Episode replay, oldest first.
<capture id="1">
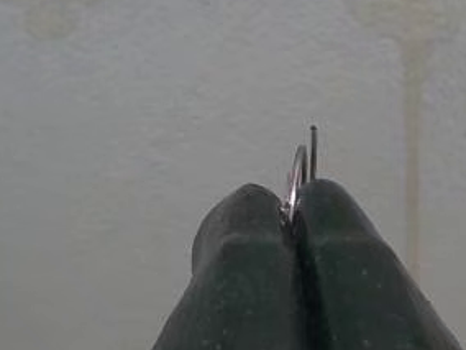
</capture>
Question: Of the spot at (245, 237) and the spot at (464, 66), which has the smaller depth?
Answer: spot at (245, 237)

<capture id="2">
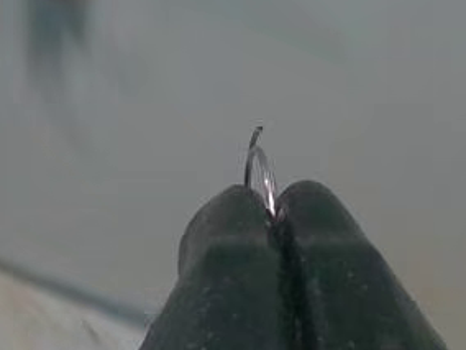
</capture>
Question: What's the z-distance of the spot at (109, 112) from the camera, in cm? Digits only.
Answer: 17.5

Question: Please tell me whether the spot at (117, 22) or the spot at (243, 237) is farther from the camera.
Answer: spot at (117, 22)

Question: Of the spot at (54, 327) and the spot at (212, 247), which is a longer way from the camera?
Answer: spot at (54, 327)

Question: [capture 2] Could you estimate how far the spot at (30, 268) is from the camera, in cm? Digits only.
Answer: 22.8

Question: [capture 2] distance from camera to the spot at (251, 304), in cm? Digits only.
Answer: 6.7

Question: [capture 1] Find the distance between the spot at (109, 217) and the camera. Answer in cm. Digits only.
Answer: 47.6

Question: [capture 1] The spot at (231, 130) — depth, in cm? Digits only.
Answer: 41.9

